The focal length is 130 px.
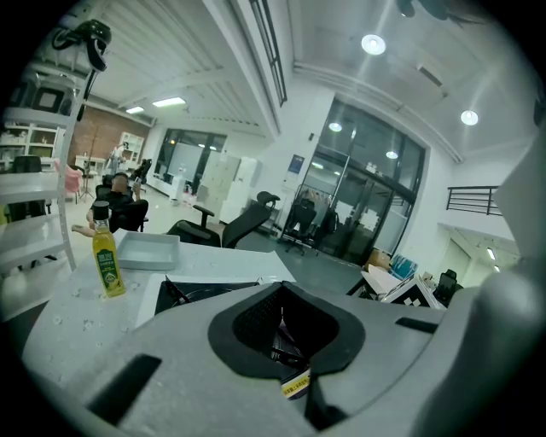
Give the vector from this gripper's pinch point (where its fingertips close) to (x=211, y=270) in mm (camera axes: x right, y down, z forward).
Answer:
(-229, 114, 268)

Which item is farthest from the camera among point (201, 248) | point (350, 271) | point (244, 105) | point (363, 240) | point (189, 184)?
point (189, 184)

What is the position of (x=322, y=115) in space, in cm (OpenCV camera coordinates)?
(117.3, -275.9, 281.8)

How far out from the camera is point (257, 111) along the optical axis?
1.898 metres

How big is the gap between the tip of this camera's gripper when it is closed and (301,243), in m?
3.267

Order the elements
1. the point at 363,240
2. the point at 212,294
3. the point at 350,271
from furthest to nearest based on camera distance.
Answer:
the point at 363,240 → the point at 350,271 → the point at 212,294

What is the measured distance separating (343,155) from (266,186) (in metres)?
2.208

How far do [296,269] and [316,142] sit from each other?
2987 mm

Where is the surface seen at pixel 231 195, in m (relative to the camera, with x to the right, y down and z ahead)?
(-1.094, -0.552, 2.871)

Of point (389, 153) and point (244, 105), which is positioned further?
point (389, 153)

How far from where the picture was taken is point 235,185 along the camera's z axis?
285.4 centimetres

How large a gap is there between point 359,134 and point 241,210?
385.7 cm

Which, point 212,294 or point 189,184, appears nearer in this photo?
point 212,294

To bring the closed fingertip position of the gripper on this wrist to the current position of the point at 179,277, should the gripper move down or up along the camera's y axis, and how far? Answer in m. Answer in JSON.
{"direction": "down", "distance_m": 0.066}

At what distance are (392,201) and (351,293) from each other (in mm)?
3584

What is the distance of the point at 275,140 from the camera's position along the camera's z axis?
302.4 cm

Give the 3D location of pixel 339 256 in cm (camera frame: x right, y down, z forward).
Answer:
(169.9, 106.6, 339.0)

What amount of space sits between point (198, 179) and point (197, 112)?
81.56 inches

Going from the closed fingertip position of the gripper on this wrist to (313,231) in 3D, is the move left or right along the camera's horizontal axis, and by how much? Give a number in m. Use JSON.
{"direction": "right", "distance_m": 0.907}

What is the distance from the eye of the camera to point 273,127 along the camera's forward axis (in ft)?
8.483

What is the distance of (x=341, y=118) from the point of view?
294.7 cm

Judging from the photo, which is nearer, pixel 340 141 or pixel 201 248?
pixel 201 248

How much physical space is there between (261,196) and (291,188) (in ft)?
6.555

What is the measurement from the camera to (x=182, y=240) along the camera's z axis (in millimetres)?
884

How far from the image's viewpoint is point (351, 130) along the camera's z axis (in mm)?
2965

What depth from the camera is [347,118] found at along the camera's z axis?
292.7 cm

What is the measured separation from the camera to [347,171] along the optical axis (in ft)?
10.182
